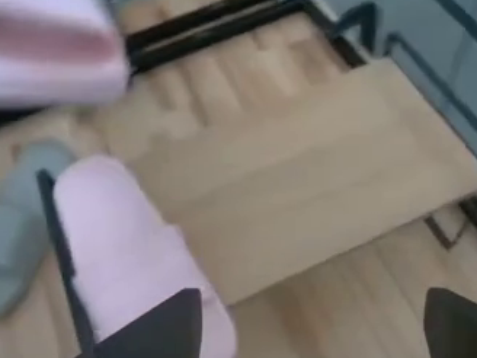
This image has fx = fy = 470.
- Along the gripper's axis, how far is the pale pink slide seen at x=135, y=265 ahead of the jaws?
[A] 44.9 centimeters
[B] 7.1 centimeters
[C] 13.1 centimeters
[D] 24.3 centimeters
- D
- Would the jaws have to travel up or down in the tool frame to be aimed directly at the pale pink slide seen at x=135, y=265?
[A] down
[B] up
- A
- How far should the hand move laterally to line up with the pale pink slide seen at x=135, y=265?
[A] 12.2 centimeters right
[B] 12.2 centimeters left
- B
